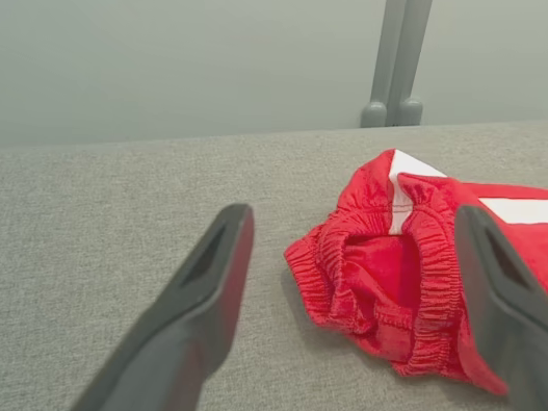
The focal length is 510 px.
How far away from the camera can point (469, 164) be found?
0.410 metres

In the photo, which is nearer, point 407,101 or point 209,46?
point 209,46

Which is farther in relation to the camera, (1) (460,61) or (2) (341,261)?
(1) (460,61)

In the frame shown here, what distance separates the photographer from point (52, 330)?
0.274 m

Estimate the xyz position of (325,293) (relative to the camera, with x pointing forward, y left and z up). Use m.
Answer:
(0.259, -0.027, -0.045)

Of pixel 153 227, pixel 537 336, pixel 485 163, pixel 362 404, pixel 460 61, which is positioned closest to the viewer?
pixel 537 336

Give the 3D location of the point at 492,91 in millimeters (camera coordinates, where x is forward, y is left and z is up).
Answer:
(800, -362, 191)

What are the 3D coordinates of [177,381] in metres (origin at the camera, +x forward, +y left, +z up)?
(0.073, 0.013, -0.024)

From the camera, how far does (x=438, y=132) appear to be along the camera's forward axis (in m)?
0.466

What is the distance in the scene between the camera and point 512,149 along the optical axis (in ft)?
1.439

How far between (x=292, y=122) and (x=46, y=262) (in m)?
0.507

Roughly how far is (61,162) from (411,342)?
11.60 inches

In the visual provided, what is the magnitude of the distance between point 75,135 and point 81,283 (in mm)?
469

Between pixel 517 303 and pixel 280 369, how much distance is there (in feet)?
0.640

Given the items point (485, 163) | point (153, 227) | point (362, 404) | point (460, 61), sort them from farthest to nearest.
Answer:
point (460, 61) > point (485, 163) > point (153, 227) > point (362, 404)

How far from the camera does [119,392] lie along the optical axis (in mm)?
68

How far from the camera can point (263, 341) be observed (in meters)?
0.268

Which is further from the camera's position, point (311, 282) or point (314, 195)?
point (314, 195)

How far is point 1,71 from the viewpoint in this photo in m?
0.650

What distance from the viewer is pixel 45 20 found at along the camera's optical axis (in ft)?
2.041

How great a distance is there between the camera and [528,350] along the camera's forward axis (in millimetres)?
71

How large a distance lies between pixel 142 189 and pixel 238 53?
0.374m

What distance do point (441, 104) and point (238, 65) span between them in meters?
0.336
